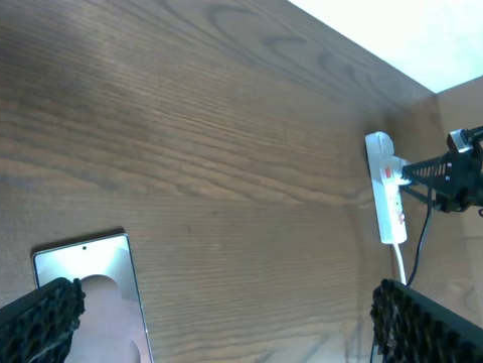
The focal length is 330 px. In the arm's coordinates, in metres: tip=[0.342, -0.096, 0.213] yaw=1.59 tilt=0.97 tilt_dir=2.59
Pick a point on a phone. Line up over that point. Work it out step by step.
Phone: pixel (93, 260)
Spot straight below the gripper: (55, 287)
Gap right in the image ~ 0.023 m
Gap up in the image ~ 0.022 m
Image right, in the arm's axes = (cos(yaw), sin(yaw)) = (cos(1.59), sin(1.59)) = (-0.019, 1.000)
Image up, in the arm's axes = (-sin(yaw), cos(yaw)) = (-1.000, -0.019)
Move = gap right * image right + gap up * image up = 0.023 * (-0.019, 1.000) + 0.022 * (-1.000, -0.019) = (-0.022, 0.023) m
Goal = tip + move = (0.342, -0.096) + (-0.022, 0.023) = (0.320, -0.073) m
Distance to move = sqrt((-0.022)**2 + 0.023**2) = 0.032 m
Lined up before moving (within 0.02 m)? 0.032 >= 0.02, so no
